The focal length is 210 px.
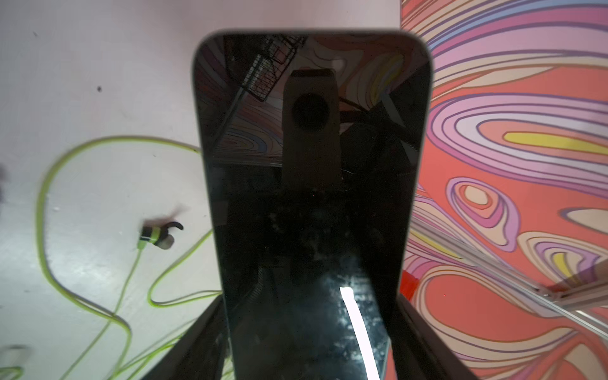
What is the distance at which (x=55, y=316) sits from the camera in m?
0.154

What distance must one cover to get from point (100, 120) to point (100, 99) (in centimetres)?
1.2

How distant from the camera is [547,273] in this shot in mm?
551

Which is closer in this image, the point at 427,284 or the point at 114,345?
the point at 114,345

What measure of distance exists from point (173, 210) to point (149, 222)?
0.061 ft

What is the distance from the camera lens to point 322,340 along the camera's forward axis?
94 mm

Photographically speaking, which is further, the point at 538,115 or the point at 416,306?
the point at 416,306

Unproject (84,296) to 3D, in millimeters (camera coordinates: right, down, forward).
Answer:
(-169, 79, 162)

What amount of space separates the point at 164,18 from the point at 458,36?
0.387 metres

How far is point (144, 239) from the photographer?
6.68 inches

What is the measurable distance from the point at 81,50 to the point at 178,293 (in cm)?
20.4

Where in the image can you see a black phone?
[309, 197]

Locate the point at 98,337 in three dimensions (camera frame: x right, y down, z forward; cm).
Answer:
(-17.7, 12.0, 18.1)

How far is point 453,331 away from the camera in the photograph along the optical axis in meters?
0.615

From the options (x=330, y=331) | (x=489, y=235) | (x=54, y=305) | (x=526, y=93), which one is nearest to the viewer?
(x=330, y=331)

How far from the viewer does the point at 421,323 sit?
2.86 inches

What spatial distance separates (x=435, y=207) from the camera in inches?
25.89

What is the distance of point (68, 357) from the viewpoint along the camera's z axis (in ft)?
0.559
